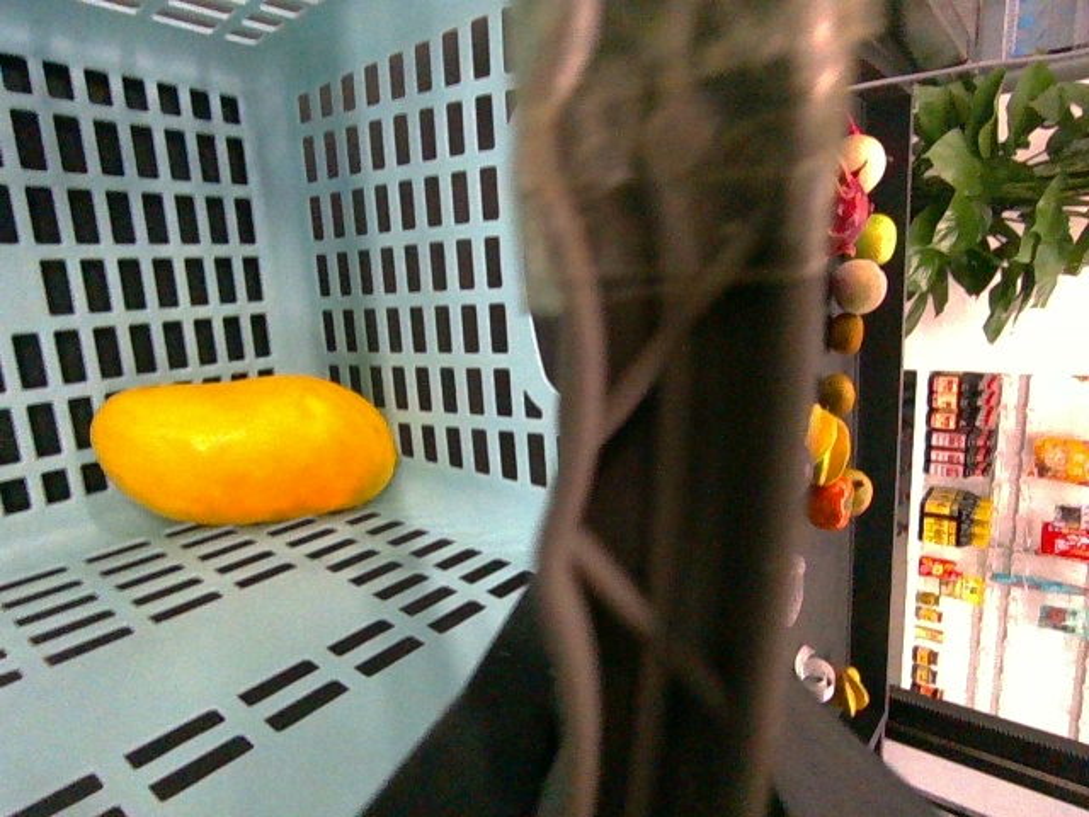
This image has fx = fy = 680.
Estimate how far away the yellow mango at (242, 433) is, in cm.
29.0
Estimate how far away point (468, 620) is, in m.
0.226
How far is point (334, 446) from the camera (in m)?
0.296
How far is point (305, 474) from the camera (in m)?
0.291
